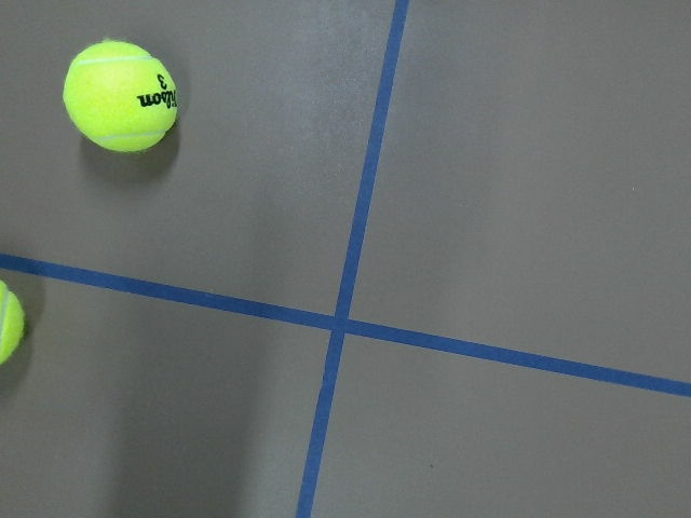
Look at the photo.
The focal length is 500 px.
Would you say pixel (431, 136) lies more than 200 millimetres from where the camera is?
yes
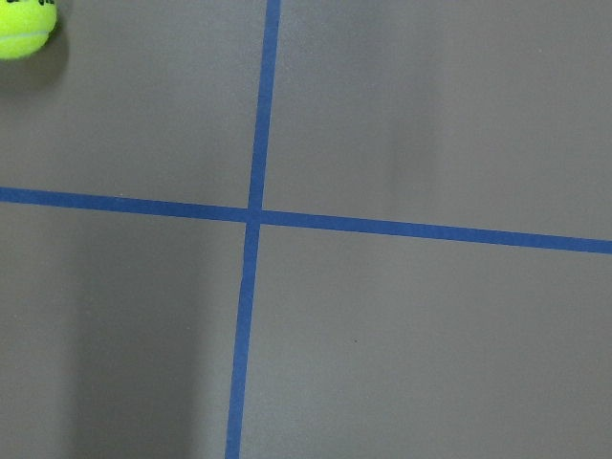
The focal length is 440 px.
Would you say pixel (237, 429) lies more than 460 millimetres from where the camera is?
no
